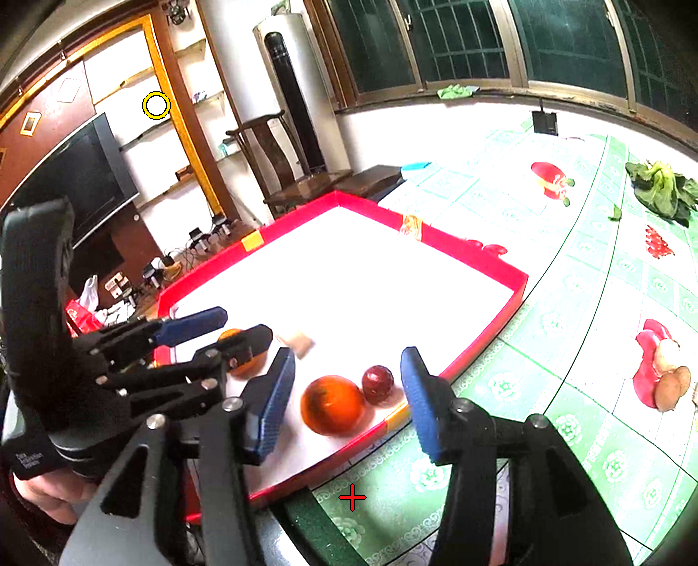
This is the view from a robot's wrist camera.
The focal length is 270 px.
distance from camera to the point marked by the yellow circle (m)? 1.152 m.
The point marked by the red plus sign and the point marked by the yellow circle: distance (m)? 2.122 m.
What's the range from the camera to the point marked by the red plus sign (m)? 0.111 m.
